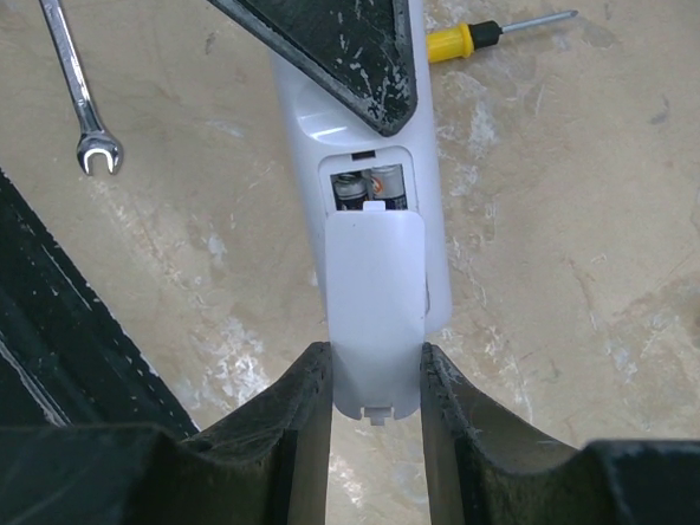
In this picture, how far from the camera is the remote control seen at (304, 140)?
[A] 0.26 meters [B] 0.15 meters

[B] 0.15 meters

If I'm looking through this camera, how far away is the point at (620, 253)?
[A] 0.10 meters [B] 0.30 meters [C] 0.17 meters [D] 0.06 meters

[B] 0.30 meters

Estimate, in the real 3D scene, the distance from the battery cover seen at (376, 295) to the remote control seen at (304, 140).
[A] 0.05 meters [B] 0.09 meters [C] 0.02 meters [D] 0.18 meters

[A] 0.05 meters

